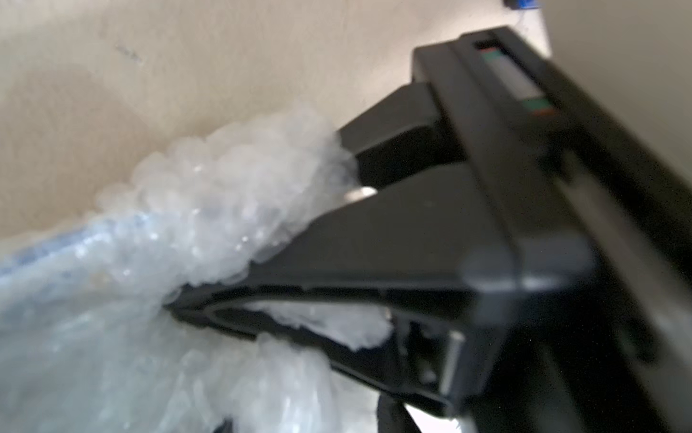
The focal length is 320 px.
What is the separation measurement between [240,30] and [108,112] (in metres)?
0.04

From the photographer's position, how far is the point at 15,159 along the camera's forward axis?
2.65 inches

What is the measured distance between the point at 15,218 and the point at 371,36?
12.1cm

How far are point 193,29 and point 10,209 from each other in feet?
0.20

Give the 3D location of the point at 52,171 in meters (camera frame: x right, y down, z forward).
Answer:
(-0.072, -0.010, 0.072)

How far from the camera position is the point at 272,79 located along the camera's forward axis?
10.1 centimetres

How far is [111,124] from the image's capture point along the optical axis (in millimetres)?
77

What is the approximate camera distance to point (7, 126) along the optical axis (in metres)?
0.07

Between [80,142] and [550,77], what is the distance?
0.11 m

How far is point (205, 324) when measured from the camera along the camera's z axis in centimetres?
8.8

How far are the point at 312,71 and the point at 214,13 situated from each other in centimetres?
3.6

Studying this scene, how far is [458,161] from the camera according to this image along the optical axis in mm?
70

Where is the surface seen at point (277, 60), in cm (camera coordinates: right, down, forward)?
(-2.3, -4.8, 10.1)

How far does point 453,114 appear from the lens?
70 millimetres

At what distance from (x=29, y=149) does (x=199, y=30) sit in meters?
0.05

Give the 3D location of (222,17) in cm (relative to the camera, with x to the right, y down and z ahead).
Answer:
(-3.6, -5.3, 8.6)

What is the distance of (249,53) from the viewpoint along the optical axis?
94 mm

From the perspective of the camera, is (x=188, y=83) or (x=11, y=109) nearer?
(x=11, y=109)

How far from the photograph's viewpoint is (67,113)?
0.07m
